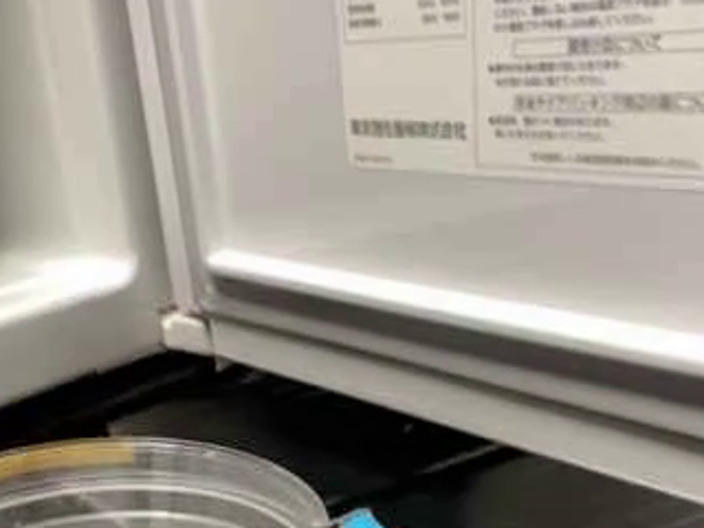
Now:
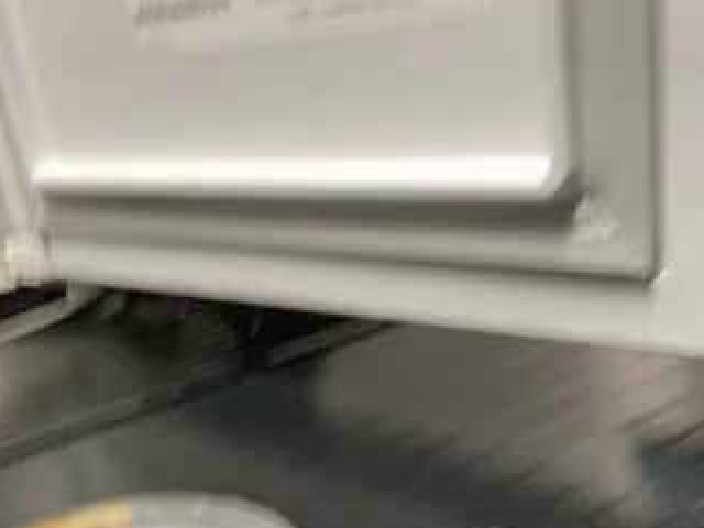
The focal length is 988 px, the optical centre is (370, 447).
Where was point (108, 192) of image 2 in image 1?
[290, 292]
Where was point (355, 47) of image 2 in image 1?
[604, 203]
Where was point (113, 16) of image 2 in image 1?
[323, 124]
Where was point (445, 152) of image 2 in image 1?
[697, 328]
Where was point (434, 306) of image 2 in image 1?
[654, 476]
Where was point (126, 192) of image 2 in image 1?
[310, 296]
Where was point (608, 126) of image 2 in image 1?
out of view
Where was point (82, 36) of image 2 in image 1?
[284, 136]
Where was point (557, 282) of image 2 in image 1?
out of view
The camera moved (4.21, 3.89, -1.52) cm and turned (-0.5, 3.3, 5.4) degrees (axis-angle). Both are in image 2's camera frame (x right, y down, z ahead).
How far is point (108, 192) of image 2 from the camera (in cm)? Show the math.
Same point in image 1: (290, 292)
Lens distortion: small
Without the rotation = (290, 292) rotated by (0.5, -3.3, -5.4) degrees = (218, 293)
Shift in x = 218 - 108 = 110 px
Pixels from centre = 218 - 370 = -152 px
Depth = (focal length × move right - pixels from centre × move ahead) / shift = (988 × 4.21 - (-152) × (-1.52)) / 110 = (4159.48 - 231.04) / 110 = 3928.44 / 110 = 35.7 cm
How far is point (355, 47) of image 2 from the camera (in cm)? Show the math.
Same point in image 1: (604, 203)
Lens distortion: small
Without the rotation = (604, 203) rotated by (0.5, -3.3, -5.4) degrees = (521, 179)
Shift in x = 521 - 355 = 166 px
Pixels from centre = 521 - 370 = 151 px
Depth = (focal length × move right - pixels from centre × move ahead) / shift = (988 × 4.21 - 151 × (-1.52)) / 166 = (4159.48 - (-229.52)) / 166 = 4389 / 166 = 26.4 cm
